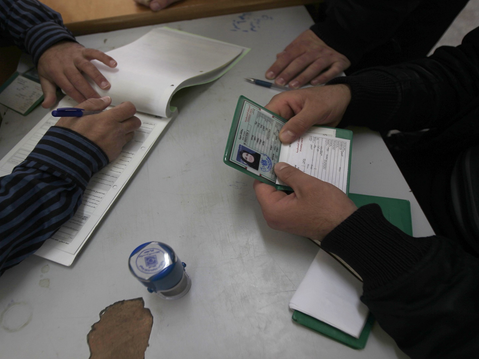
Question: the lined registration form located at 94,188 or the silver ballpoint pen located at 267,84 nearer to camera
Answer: The lined registration form is nearer the lens.

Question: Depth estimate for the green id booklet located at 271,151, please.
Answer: Approximately 43.6 cm.

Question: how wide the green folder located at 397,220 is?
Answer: Close to 14.9 cm.

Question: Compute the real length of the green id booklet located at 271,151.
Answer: Roughly 15.7 cm.

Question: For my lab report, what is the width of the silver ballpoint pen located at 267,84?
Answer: Best guess: 0.9 cm.

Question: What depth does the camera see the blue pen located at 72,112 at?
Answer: About 48.7 cm from the camera.

